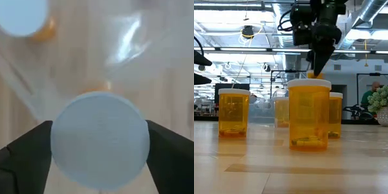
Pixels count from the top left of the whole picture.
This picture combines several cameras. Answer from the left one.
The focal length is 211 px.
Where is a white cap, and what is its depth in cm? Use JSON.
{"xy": [99, 139], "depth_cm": 9.5}
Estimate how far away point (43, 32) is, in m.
0.208
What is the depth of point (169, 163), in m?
0.078
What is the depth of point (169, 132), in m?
0.088
